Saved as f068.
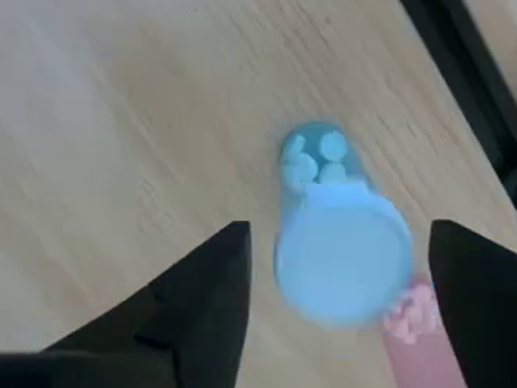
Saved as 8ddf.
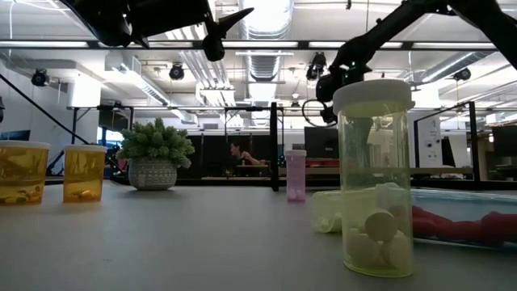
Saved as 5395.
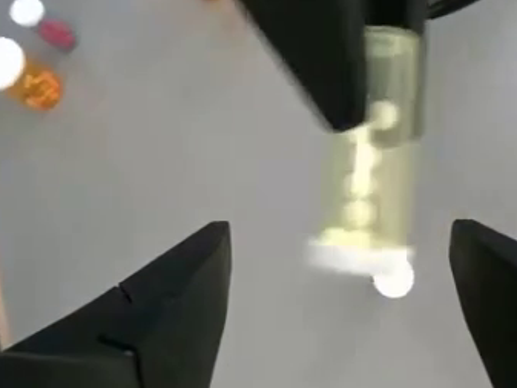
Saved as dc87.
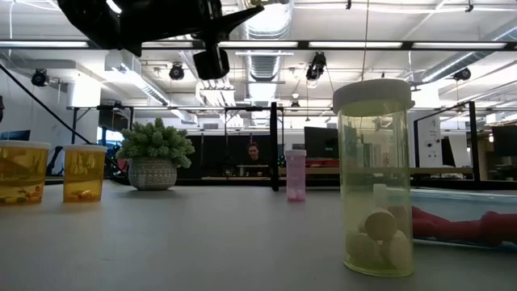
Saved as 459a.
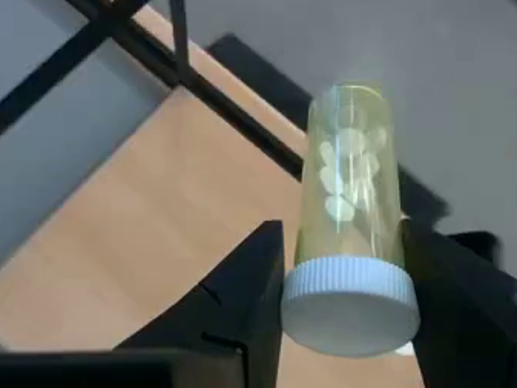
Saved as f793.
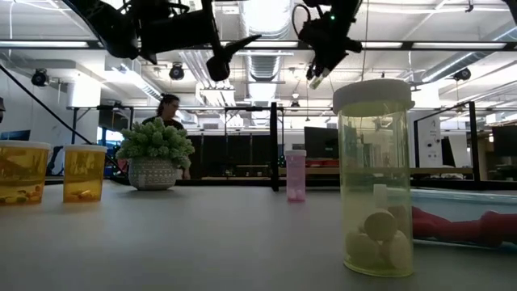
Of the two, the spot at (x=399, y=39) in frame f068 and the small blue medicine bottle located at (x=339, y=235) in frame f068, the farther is the spot at (x=399, y=39) in frame f068.
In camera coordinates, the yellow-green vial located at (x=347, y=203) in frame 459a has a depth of 4.0 inches.
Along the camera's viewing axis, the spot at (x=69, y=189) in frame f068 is 6.2 inches out.
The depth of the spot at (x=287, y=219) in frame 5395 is 16.0 inches.
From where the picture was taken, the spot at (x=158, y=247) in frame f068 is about 6.4 inches away.
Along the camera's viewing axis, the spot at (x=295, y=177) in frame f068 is 5.7 inches out.
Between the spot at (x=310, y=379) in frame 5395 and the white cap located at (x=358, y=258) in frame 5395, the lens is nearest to the white cap located at (x=358, y=258) in frame 5395.
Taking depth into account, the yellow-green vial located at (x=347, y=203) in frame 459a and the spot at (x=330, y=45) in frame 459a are 52.4 inches apart.
